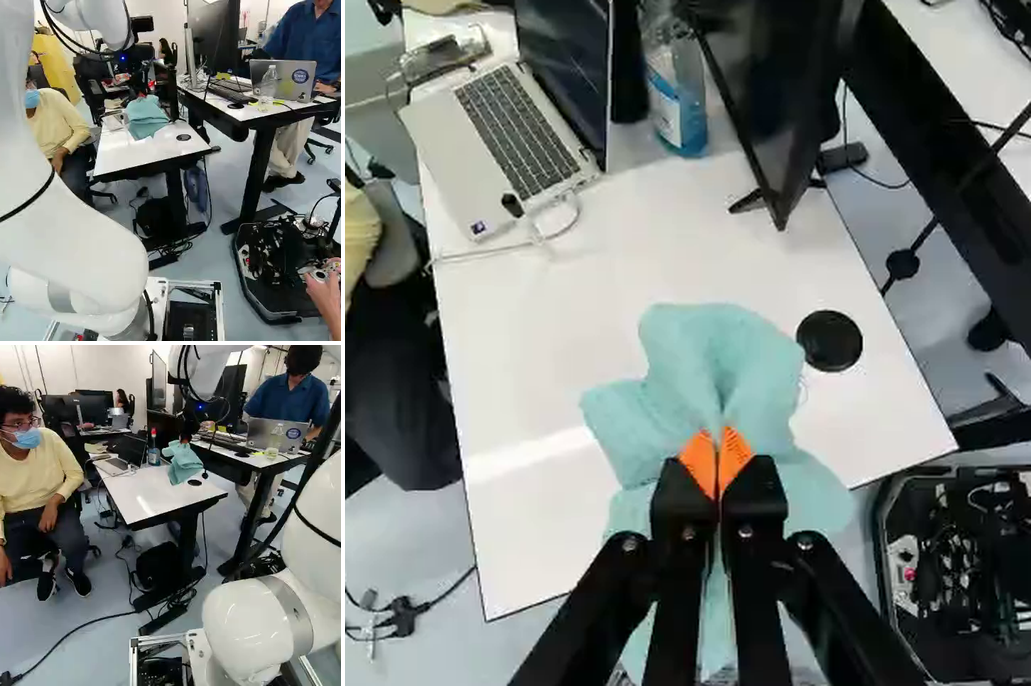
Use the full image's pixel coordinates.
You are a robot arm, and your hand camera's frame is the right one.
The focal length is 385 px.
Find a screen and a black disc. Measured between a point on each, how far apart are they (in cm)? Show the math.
Screen: pixel (783, 82), depth ≈ 38.2 cm
Black disc: pixel (829, 344), depth ≈ 52.0 cm
Gap across the image ≈ 26.5 cm
Depth gap = 52.0 - 38.2 = 13.8 cm
Distance = √(gap across the image² + depth gap²) = √(26.5² + 13.8²) = 29.9 cm
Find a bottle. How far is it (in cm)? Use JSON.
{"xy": [678, 99], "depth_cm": 51.9}
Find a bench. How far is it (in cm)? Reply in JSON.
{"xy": [528, 364], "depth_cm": 51.7}
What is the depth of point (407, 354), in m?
0.733
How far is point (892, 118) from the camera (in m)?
0.574
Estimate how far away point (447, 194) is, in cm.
58.3
